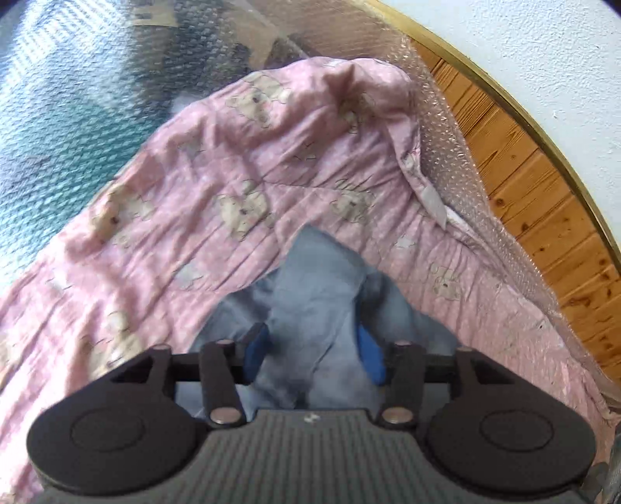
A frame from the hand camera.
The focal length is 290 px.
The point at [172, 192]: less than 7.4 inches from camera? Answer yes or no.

No.

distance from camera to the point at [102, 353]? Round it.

About 6 inches.

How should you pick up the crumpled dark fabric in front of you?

Pinch a raised fold and lift gently.

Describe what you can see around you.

A crumpled grey-blue cloth lies on a pink, quilted-looking fabric printed with pale animal figures, just ahead of your gripper. Clear bubble wrap is spread beneath and around the pink fabric. Along the right side there are wooden planks with a golden-brown edge, next to a pale textured surface.

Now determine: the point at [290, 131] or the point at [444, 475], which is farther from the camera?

The point at [290, 131].

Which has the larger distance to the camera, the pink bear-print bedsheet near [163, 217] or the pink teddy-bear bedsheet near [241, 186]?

The pink teddy-bear bedsheet.

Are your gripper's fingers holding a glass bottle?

No, there is no glass bottle in the gripper.

